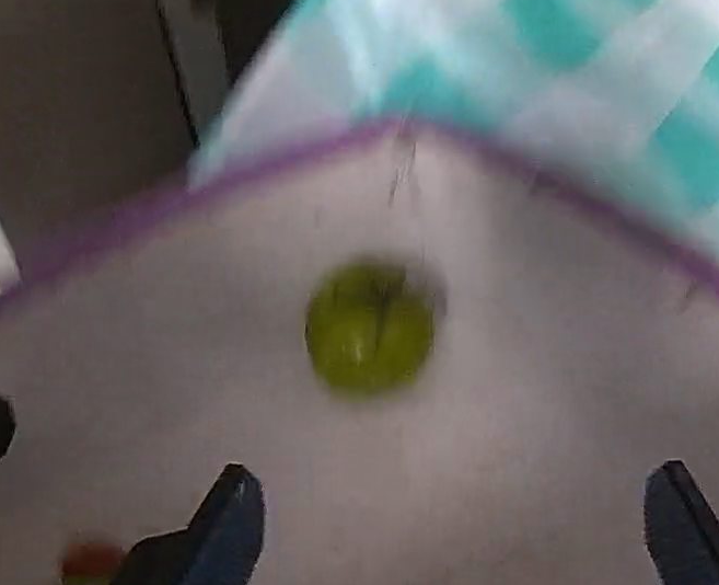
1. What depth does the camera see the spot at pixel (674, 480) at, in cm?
roughly 9.7 cm
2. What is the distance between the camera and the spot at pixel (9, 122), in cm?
roughly 87.7 cm
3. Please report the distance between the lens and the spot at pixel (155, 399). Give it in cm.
roughly 32.5 cm
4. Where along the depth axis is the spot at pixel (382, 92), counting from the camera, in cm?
roughly 33.9 cm
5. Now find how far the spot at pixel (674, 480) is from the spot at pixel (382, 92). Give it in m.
roughly 0.279 m
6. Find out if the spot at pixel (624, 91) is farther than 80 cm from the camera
no
